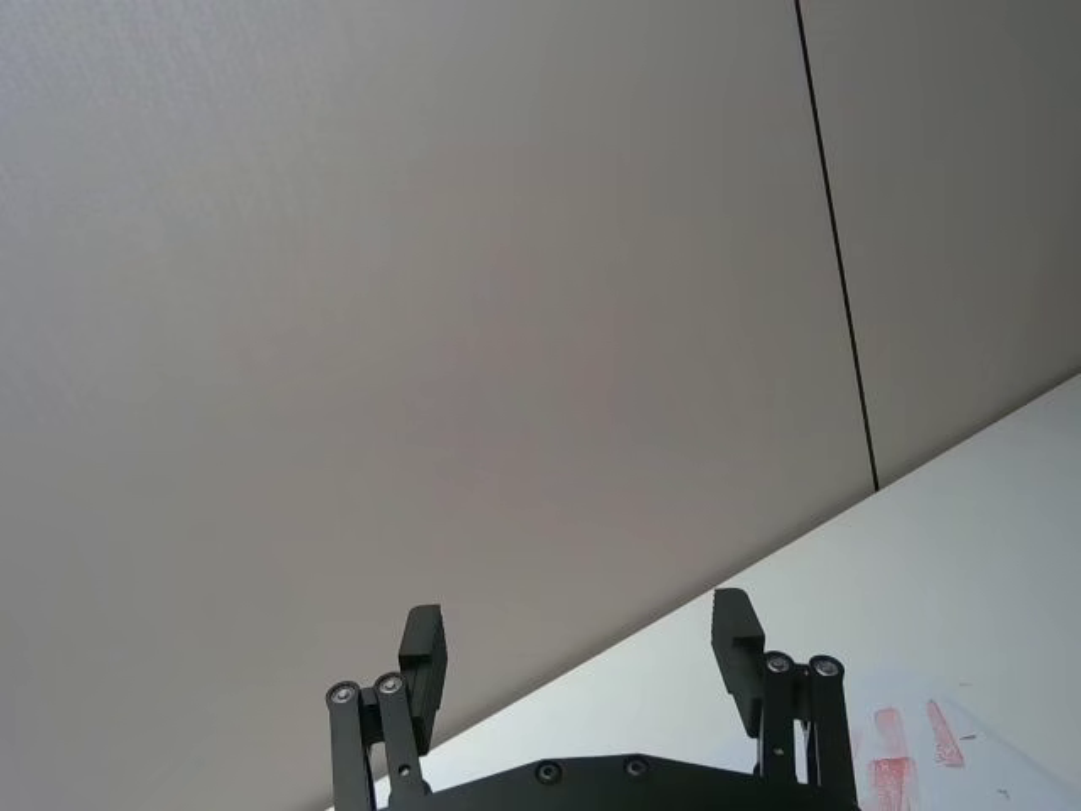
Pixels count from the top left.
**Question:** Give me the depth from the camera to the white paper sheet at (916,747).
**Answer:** 31.0cm

